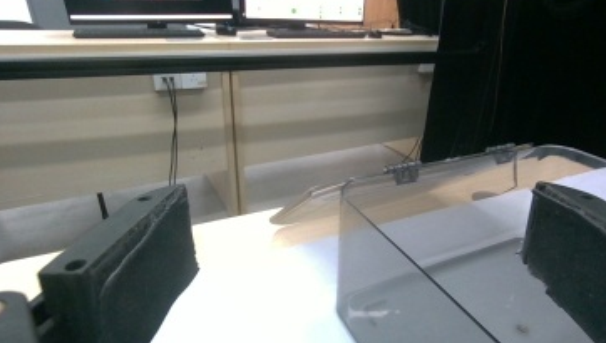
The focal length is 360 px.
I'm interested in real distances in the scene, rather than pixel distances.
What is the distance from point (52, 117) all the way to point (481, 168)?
128.5 cm

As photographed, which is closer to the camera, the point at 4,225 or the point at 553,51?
the point at 553,51

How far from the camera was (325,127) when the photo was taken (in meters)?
1.627

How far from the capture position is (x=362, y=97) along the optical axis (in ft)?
5.368

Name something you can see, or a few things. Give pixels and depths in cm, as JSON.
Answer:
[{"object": "box", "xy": [436, 251], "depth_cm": 32.1}]

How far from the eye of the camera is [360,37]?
1.620 m

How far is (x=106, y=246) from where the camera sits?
0.215 feet

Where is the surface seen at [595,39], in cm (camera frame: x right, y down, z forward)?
(91.6, -41.5, 108.8)

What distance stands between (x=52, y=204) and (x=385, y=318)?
1.901 metres

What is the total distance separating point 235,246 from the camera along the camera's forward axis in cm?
33.6

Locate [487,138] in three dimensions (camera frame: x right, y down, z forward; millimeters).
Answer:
(733, -133, 1399)

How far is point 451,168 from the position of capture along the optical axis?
27.7 cm

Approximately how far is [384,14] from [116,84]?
1.361 m

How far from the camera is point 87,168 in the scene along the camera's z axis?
1.268m

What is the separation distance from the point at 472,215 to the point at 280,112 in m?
1.249

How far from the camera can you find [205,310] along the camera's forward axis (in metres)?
0.266

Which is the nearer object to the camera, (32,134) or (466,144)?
(32,134)

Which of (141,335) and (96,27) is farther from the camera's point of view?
(96,27)
